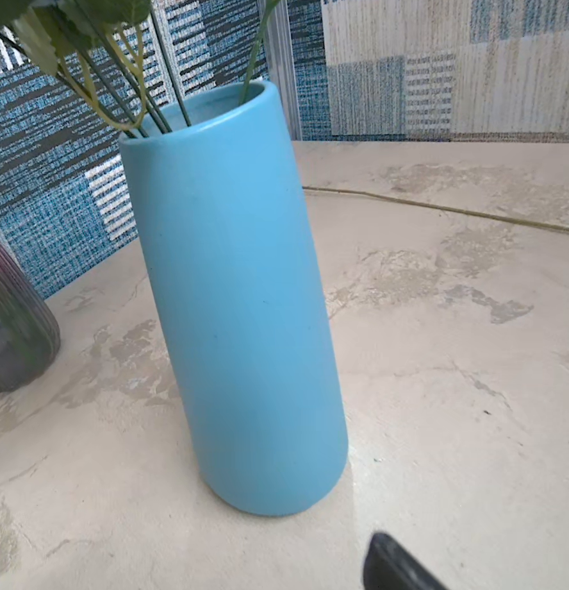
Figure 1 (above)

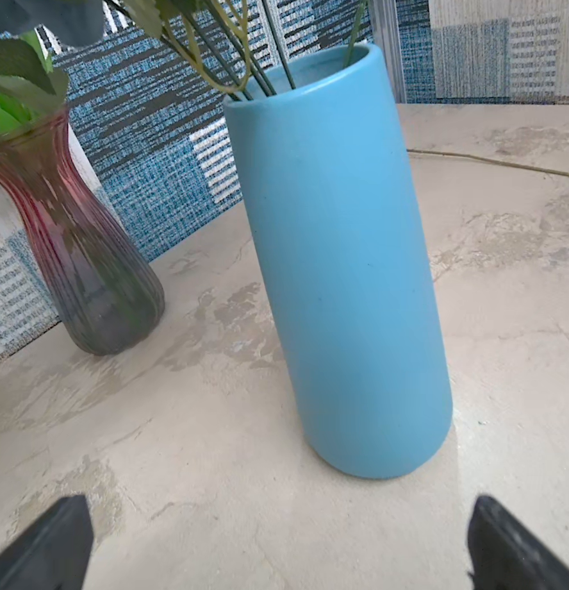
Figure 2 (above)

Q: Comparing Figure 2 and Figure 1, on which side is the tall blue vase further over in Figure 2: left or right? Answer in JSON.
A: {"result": "right"}
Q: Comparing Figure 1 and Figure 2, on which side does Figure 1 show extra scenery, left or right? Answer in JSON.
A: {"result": "right"}
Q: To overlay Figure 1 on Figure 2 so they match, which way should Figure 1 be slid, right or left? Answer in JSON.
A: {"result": "right"}
